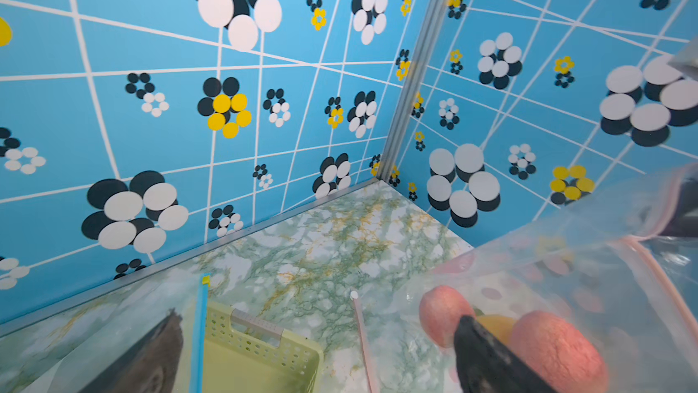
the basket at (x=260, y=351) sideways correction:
Left: 8.0 centimetres
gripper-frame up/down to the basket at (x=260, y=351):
Down: 33.1 centimetres
